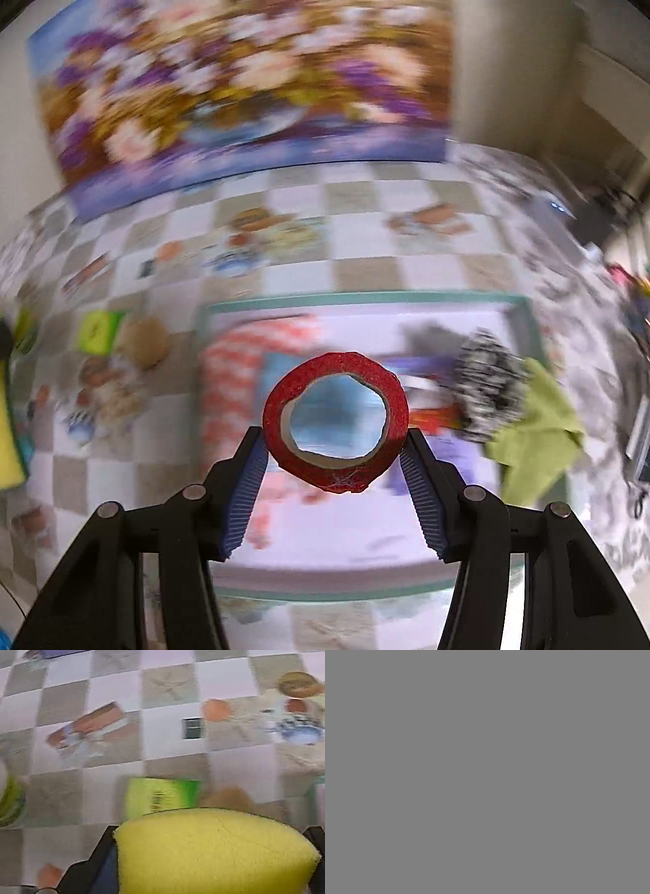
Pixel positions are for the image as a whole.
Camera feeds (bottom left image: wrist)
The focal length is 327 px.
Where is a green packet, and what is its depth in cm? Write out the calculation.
Location: (163, 795)
Opposite edges: (124, 800), (199, 785)
Size in the image = sqrt((199 - 124)^2 + (800 - 785)^2) = 76 px
Physical size ≈ 6.9 cm
Depth = focal length * physical size / size in the image = 327 * 6.9 / 76 = 29.7 cm
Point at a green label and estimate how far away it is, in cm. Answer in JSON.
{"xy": [6, 805], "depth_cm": 25.8}
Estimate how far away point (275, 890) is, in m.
0.096
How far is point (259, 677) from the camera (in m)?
0.377
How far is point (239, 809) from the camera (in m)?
0.284
